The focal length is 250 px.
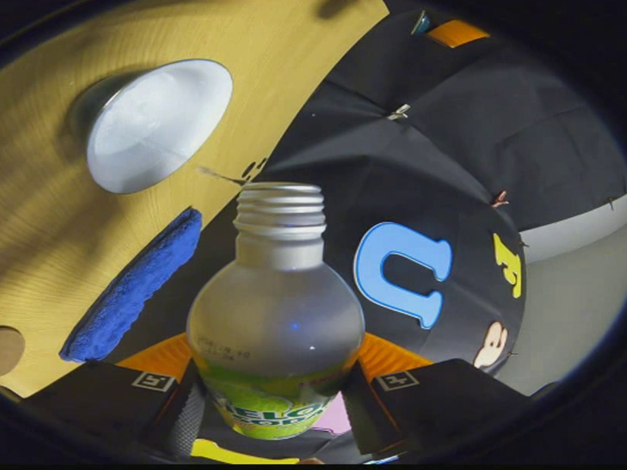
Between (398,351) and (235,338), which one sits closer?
(235,338)

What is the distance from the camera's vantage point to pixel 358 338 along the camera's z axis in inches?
3.62

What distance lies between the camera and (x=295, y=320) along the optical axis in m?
0.08

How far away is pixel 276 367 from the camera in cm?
7.4

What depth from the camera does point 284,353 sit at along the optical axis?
7.4cm

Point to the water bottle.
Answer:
[276, 314]

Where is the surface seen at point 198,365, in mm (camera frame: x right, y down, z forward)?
(-48, 66, 83)

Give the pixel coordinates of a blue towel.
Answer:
(135, 290)

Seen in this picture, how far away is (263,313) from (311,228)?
1.48 inches

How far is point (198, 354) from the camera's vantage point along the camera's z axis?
0.257 feet

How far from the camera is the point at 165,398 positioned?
54 mm

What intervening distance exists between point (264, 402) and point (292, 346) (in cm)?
4.1

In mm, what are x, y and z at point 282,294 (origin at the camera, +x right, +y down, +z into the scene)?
(-10, 23, 80)

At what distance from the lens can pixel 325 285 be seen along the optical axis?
0.295 ft

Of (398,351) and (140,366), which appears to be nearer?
(140,366)

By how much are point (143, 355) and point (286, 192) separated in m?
0.11

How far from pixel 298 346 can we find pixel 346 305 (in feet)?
0.09

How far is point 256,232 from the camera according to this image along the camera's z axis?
0.08 m

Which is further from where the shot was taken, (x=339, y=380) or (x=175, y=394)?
(x=339, y=380)

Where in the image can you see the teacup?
[155,125]
